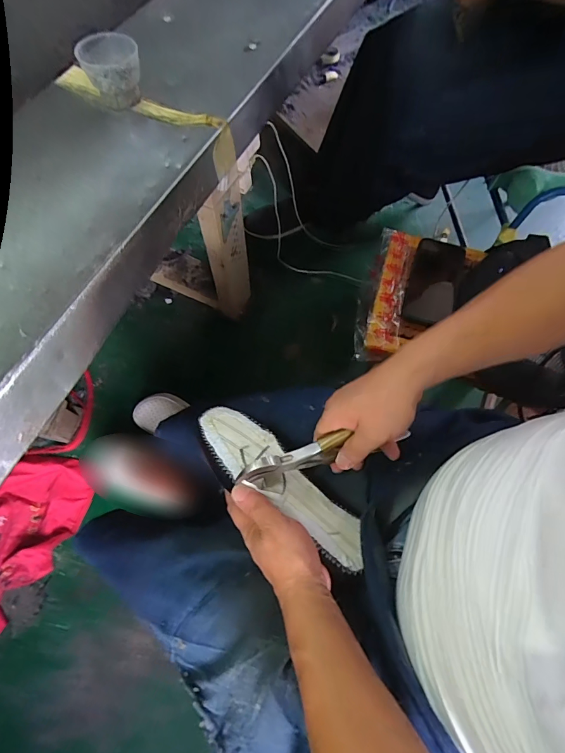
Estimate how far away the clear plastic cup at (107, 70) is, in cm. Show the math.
Edges: (115, 32), (115, 109)
Actual size: about 8.8 cm
Apparent size = 109 - 32 = 77 px
Focal length: about 390 px
Distance = focal length * actual size / apparent size = 390 * 8.8 / 77 = 44.6 cm
